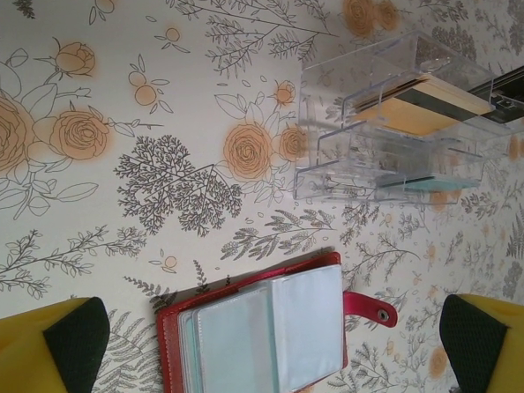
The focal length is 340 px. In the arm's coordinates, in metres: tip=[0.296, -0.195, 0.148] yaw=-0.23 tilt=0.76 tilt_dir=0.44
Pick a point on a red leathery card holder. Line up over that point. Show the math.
Red leathery card holder: pixel (363, 305)
Spot straight below the gripper: (137, 244)
Offset right in the picture: about 0.185 m
Offset up in the picture: about -0.072 m
Picture right, in the arm's axes = (cos(yaw), sin(yaw)) = (cos(-0.23), sin(-0.23)) = (0.974, -0.228)
Picture up, in the arm's axes = (-sin(yaw), cos(yaw)) = (0.228, 0.974)
Move = offset right * picture right + offset up * picture up = 0.185 * (0.974, -0.228) + (-0.072) * (0.228, 0.974) = (0.164, -0.112) m
Goal = tip + move = (0.296, -0.195) + (0.164, -0.112) = (0.460, -0.307) m
Distance to move = sqrt(0.164^2 + (-0.112)^2) = 0.199 m
Lined up to begin with (within 0.02 m)? 0.199 >= 0.02, so no
